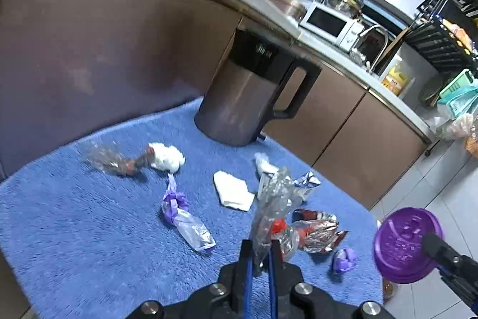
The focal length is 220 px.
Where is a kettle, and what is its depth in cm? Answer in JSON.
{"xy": [237, 107], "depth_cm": 42.1}
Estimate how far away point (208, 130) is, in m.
0.449
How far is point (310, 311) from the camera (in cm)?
6.8
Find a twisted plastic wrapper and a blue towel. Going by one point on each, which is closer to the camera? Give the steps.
Twisted plastic wrapper: pixel (192, 230), depth ≈ 25.4 cm
Blue towel: pixel (89, 245), depth ≈ 18.4 cm
Compare the depths: 18.4 < 25.4
Answer: blue towel
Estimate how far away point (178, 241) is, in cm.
25.4
